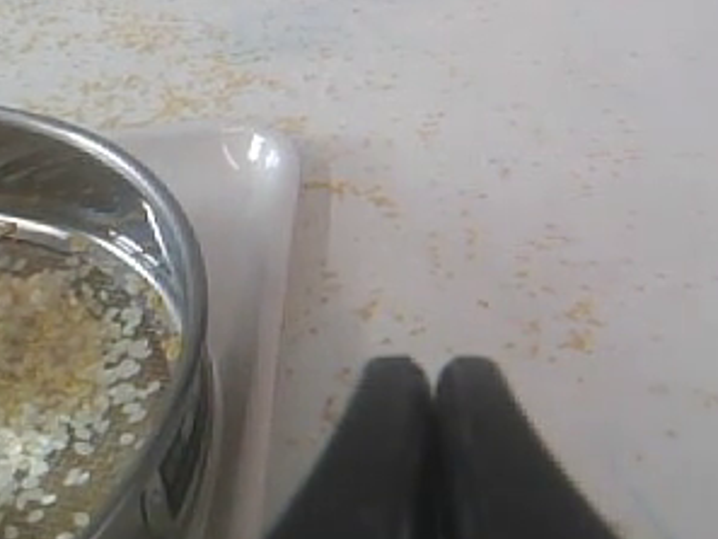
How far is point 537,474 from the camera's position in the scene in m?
0.093

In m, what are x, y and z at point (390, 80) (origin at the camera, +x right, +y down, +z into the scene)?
(0.011, -0.069, 0.431)

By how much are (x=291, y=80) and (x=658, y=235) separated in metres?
0.157

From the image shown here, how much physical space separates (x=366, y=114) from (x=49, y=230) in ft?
0.384

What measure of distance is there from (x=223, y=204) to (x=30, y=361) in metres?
0.083

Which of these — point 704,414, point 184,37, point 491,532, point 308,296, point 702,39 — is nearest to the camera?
point 491,532

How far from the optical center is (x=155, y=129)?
1.414 ft

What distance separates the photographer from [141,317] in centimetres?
34.7

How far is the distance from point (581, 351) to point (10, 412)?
0.502 feet

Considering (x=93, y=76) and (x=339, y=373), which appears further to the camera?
(x=93, y=76)

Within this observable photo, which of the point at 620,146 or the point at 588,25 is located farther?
the point at 588,25

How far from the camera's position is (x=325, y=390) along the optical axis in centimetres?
33.1

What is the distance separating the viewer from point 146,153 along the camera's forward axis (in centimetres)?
41.3

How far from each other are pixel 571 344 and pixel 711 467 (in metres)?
0.052

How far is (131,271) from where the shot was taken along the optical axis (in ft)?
1.158

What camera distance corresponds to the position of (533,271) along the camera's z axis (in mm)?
350

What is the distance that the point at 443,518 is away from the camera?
0.098 meters

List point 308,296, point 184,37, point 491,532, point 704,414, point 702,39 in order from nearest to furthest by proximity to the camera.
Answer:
point 491,532
point 704,414
point 308,296
point 702,39
point 184,37

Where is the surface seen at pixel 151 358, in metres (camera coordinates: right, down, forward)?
(-0.057, 0.024, 0.335)

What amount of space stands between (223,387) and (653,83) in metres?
0.184

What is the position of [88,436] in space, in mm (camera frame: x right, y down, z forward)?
(-69, 42, 318)

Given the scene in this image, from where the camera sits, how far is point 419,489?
9.4 cm

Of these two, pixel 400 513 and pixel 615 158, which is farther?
pixel 615 158
